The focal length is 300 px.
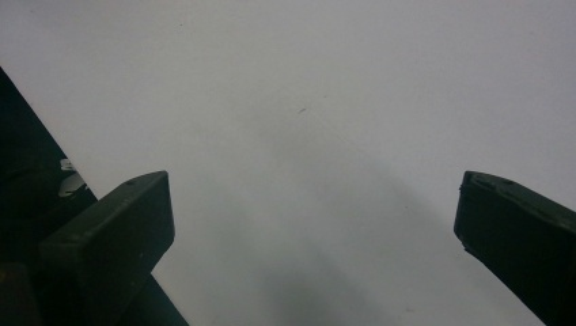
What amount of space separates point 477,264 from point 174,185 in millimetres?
156

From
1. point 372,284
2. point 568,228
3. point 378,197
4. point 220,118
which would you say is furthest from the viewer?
point 220,118

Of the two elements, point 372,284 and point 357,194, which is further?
point 357,194

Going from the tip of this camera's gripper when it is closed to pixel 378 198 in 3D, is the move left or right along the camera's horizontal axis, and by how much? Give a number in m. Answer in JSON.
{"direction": "right", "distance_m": 0.039}

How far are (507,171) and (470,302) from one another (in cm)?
7.7

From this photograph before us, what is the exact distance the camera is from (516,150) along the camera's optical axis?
0.170 meters

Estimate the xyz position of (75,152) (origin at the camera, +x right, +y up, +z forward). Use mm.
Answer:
(-120, 6, 165)

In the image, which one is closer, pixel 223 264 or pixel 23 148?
pixel 223 264

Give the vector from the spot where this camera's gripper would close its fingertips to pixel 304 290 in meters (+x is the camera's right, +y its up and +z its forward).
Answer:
(-0.001, -0.051, 0.022)

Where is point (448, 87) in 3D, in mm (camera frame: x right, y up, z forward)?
(106, 49, 192)

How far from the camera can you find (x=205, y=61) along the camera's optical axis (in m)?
0.200

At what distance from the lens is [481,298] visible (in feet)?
0.437

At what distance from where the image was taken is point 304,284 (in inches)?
5.31

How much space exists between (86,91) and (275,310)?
174 millimetres

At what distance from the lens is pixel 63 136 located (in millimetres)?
170

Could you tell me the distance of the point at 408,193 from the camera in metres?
0.157

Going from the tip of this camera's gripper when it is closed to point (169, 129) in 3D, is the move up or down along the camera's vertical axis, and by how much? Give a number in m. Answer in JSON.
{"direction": "up", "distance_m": 0.026}

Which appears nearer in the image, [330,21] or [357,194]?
[357,194]

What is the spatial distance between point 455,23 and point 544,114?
3.59 inches

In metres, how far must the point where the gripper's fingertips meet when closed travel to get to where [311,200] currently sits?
0.044

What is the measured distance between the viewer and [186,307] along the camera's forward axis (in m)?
0.130

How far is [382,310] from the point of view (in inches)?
5.13

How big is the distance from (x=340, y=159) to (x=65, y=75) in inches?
7.32

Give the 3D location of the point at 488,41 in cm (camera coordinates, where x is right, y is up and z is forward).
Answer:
(14.6, 8.8, 21.3)

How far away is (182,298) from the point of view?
13.2 centimetres

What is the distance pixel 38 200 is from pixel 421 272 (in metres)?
0.196

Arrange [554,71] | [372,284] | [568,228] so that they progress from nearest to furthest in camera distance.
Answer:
[568,228] < [372,284] < [554,71]
